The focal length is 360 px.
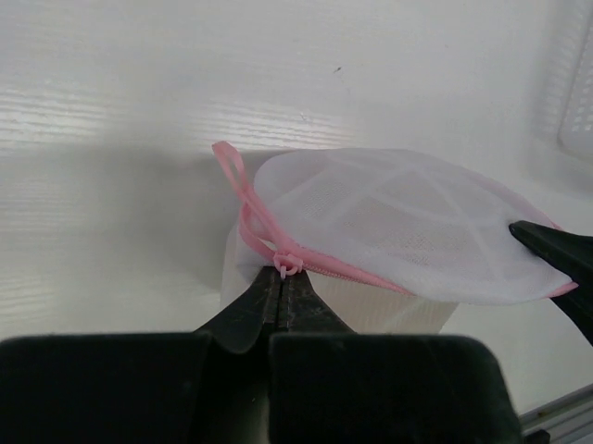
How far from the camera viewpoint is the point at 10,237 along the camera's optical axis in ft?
0.675

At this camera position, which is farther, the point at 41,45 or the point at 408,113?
the point at 408,113

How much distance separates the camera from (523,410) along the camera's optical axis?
0.490 meters

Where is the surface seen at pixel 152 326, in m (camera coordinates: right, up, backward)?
(-0.103, -0.070, -0.254)

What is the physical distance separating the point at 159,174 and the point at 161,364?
223 mm

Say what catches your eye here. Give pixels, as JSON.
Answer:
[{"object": "laundry bag", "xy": [408, 231]}]

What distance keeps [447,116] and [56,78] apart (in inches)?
12.16

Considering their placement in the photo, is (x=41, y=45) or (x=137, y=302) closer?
(x=41, y=45)

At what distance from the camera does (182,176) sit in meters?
0.242

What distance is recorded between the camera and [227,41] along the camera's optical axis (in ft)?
0.780

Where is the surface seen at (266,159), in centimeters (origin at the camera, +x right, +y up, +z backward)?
(-2.4, 5.0, -26.6)

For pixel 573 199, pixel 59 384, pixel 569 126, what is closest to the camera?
pixel 59 384

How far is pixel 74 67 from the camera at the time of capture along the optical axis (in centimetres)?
20.3

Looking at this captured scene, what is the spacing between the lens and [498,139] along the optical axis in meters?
0.378

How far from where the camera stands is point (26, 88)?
0.642 ft

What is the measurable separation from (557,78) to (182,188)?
425 mm

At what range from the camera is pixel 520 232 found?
170mm

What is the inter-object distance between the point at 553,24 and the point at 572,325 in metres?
0.412
